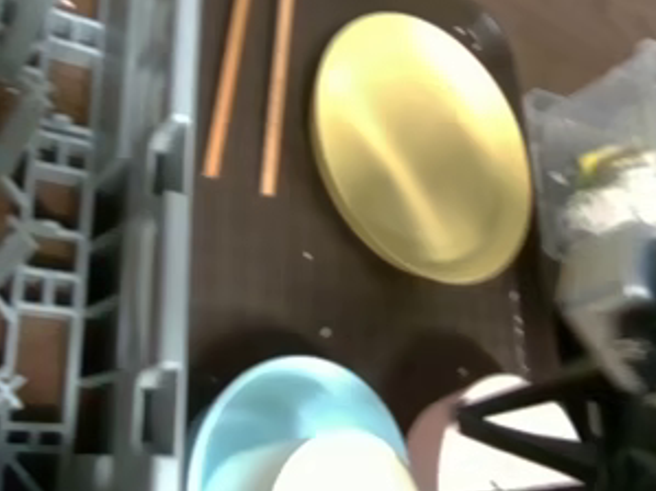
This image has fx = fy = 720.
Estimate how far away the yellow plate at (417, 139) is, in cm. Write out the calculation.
True size: about 18.3 cm
Opposite edges: (371, 16), (467, 282)
Size in the image = sqrt((467 - 371)^2 + (282 - 16)^2) = 283 px
Distance from the camera = focal length * true size / size in the image = 720 * 18.3 / 283 = 46.6 cm
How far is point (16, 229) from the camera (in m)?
0.314
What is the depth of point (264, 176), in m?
0.407
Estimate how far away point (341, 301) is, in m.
0.415
